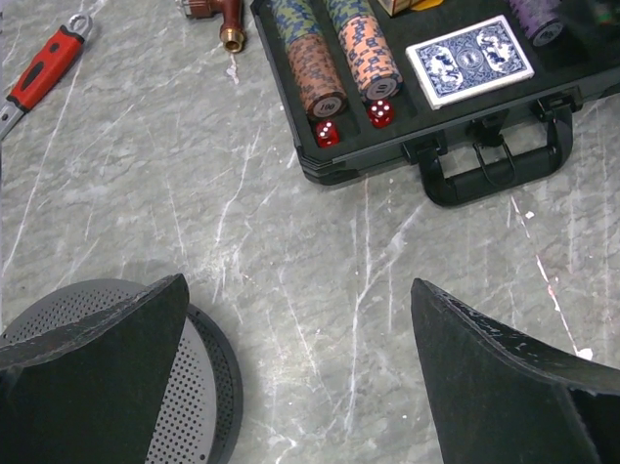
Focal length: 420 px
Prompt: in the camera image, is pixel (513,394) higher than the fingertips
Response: No.

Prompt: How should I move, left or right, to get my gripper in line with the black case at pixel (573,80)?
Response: Aligning the TCP with the black case requires a shift to the right.

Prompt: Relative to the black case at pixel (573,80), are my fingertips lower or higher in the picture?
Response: The fingertips are lower in the picture.

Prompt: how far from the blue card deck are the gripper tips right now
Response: The separation between the fingertips and the blue card deck measures 30.7 cm.

